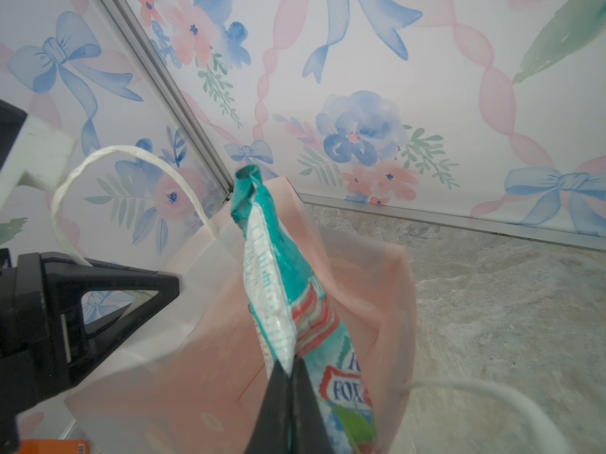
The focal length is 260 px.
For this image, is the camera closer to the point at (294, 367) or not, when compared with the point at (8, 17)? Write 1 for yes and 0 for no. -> 1
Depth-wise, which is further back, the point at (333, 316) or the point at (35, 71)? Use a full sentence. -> Of the point at (333, 316) and the point at (35, 71), the more distant from the viewpoint is the point at (35, 71).
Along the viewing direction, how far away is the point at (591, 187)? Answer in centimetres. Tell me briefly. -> The depth of the point at (591, 187) is 36.6 cm.
